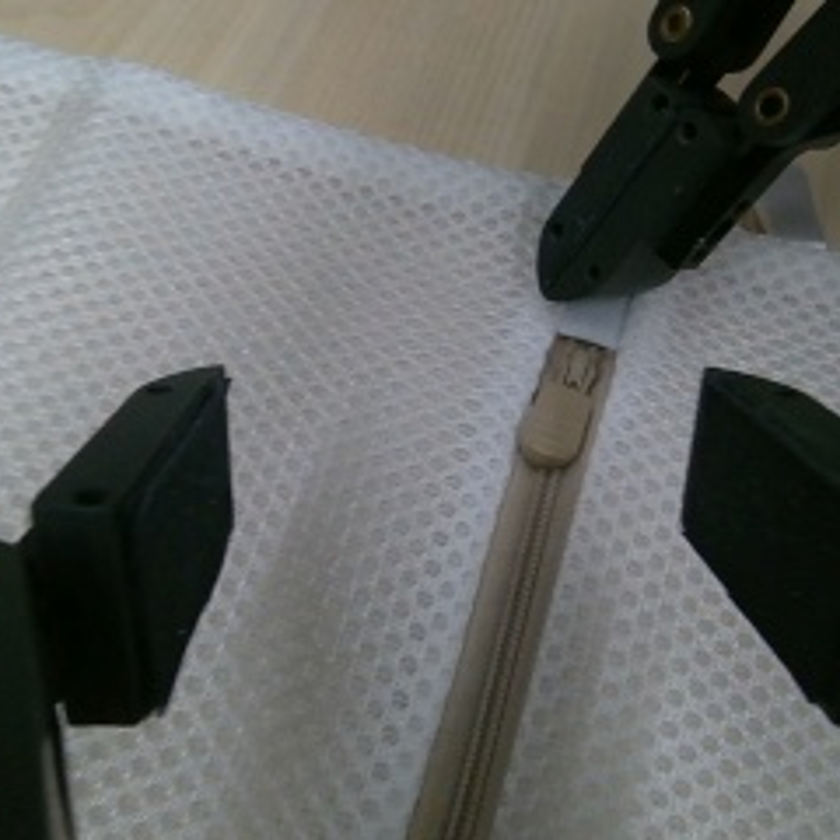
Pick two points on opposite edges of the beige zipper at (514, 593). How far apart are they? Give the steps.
Physical size: about 1.2 cm
Endpoints: (480, 584), (547, 603)
Apparent size = sqrt((547 - 480)^2 + (603 - 584)^2) = 70 px
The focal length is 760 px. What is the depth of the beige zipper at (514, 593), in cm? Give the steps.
Depth = focal length * physical size / apparent size = 760 * 1.2 / 70 = 13.0 cm
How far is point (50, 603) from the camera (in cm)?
6.7
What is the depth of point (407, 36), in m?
0.179
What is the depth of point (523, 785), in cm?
11.7
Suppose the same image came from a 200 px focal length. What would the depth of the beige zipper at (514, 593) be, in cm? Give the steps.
Depth = focal length * physical size / apparent size = 200 * 1.2 / 70 = 3.4 cm
